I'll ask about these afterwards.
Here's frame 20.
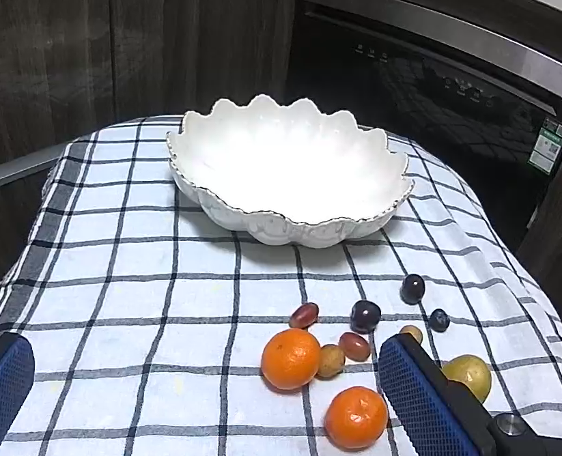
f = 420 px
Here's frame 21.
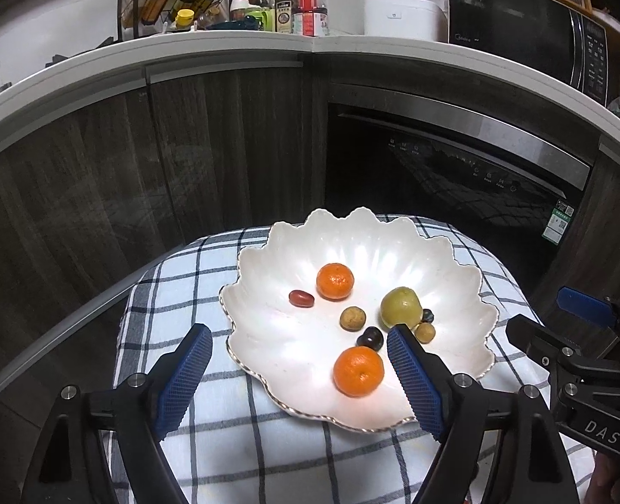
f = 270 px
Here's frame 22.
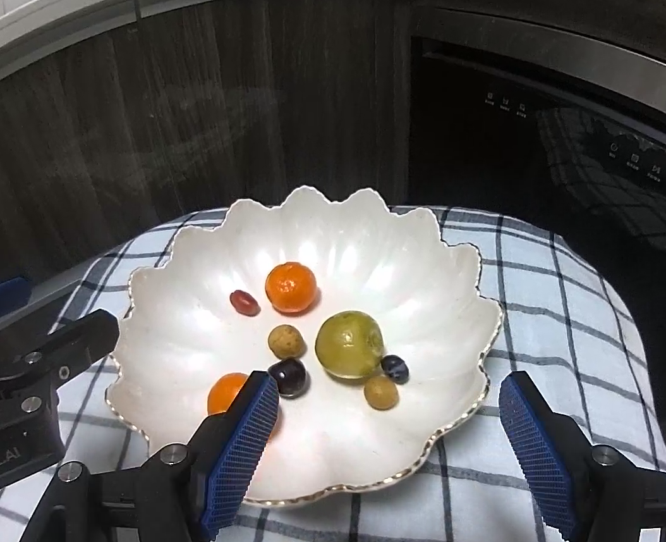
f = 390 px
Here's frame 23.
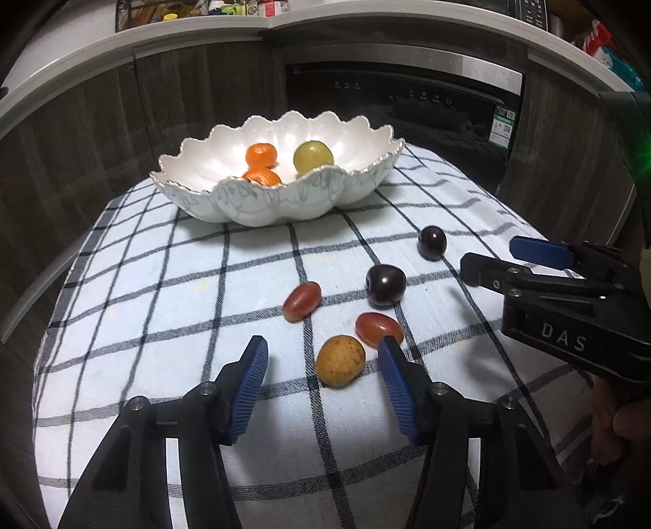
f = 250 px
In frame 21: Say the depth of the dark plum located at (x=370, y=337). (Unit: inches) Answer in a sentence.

The range from the camera to the dark plum located at (x=370, y=337) is 9.8 in.

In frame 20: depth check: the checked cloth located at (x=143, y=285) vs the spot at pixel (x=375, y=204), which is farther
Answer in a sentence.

Of the pair the checked cloth located at (x=143, y=285) and the spot at pixel (x=375, y=204), the one farther out is the spot at pixel (x=375, y=204).

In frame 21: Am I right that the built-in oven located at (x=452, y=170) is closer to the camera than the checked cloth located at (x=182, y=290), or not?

No

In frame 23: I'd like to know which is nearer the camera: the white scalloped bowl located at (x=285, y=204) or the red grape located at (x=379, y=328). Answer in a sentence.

Between the white scalloped bowl located at (x=285, y=204) and the red grape located at (x=379, y=328), the one closer to the camera is the red grape.

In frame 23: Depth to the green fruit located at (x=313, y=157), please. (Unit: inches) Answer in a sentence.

The camera sees the green fruit located at (x=313, y=157) at a depth of 10.2 in.

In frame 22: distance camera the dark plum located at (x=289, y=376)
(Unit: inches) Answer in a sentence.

Relative to the camera, the dark plum located at (x=289, y=376) sits at a depth of 10.4 in.

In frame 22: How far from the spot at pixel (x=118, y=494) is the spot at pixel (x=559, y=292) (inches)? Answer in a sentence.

The vector from the spot at pixel (x=559, y=292) to the spot at pixel (x=118, y=494) has a length of 13.9 in.

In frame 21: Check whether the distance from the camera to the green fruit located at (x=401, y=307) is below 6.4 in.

No

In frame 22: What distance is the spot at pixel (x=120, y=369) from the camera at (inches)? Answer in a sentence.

The spot at pixel (x=120, y=369) sits 9.4 in from the camera.

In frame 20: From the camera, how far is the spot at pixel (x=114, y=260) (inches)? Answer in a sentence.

The depth of the spot at pixel (x=114, y=260) is 15.0 in.

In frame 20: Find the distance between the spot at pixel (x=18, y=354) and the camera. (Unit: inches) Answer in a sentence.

Relative to the camera, the spot at pixel (x=18, y=354) sits at a depth of 3.4 in.

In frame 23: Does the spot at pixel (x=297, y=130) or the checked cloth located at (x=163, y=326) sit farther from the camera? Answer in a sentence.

Comparing the checked cloth located at (x=163, y=326) and the spot at pixel (x=297, y=130), the more distant object is the spot at pixel (x=297, y=130).

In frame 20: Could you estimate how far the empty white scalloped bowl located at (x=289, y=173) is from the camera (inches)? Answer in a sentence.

From where the picture was taken, the empty white scalloped bowl located at (x=289, y=173) is about 21.5 in away.

